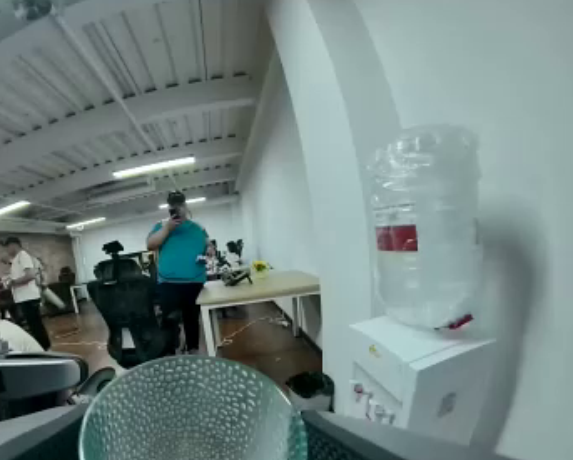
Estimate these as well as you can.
| the point at (334,136) depth from viewpoint | 1.2 m. |
| the point at (331,388) range from camera | 1.3 m. |
| farthest of the point at (151,92) and the point at (146,407) | The point at (151,92). |
| depth at the point at (326,357) | 1.5 m. |
| line length the point at (146,407) to the point at (151,92) | 3.5 m. |
